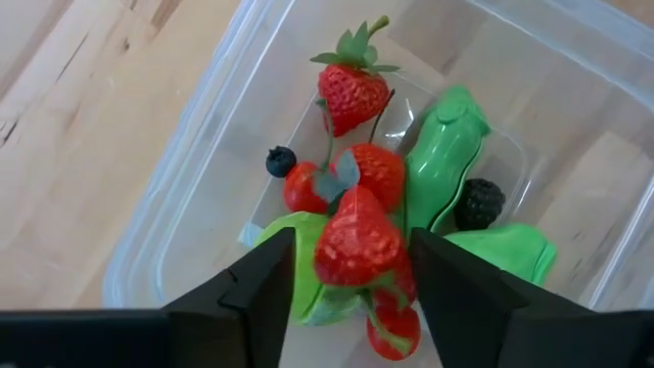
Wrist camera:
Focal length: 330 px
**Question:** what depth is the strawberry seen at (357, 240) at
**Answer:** I'd estimate 10.0 cm.

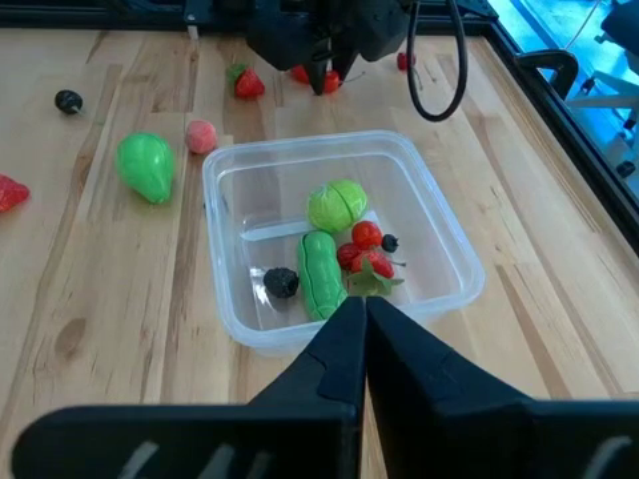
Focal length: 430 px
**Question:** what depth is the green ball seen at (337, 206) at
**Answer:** I'd estimate 35.5 cm.

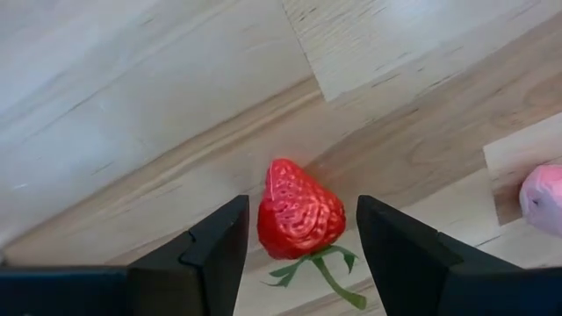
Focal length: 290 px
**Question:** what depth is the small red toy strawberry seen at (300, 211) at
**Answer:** I'd estimate 9.3 cm.

